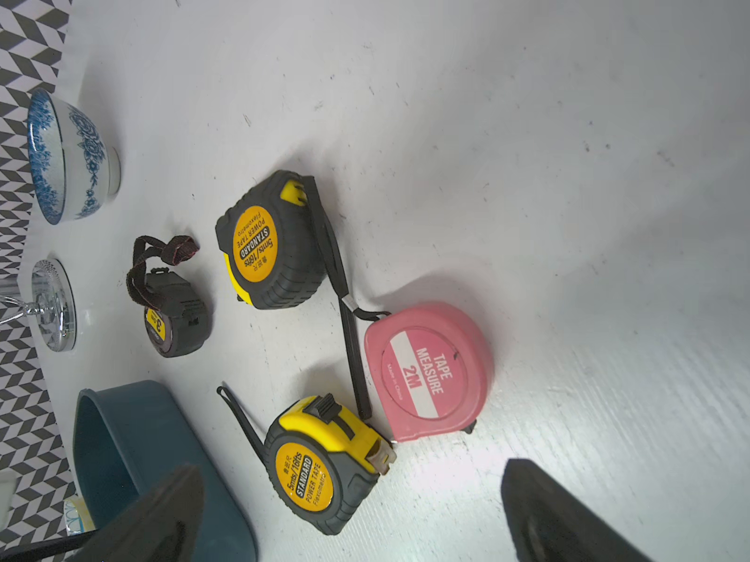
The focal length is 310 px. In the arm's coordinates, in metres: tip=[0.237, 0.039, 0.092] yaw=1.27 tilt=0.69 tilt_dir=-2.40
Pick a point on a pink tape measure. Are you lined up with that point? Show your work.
Pink tape measure: at (426, 372)
Going straight down, the gripper lands at: (421, 394)
Gap right in the image ≈ 0.002 m
Gap up in the image ≈ 0.011 m
Image right, in the arm's axes = (cos(yaw), sin(yaw)) = (cos(1.27), sin(1.27)) = (0.296, 0.955)
Image up, in the arm's axes = (-sin(yaw), cos(yaw)) = (-0.955, 0.296)
Move = gap right * image right + gap up * image up = 0.002 * (0.296, 0.955) + 0.011 * (-0.955, 0.296) = (-0.010, 0.005) m
Target = tip + move = (0.237, 0.039) + (-0.010, 0.005) = (0.227, 0.044) m
Distance to move = sqrt((-0.010)^2 + 0.005^2) = 0.011 m
Lined up (within 0.02 m)? 0.011 < 0.02, so yes
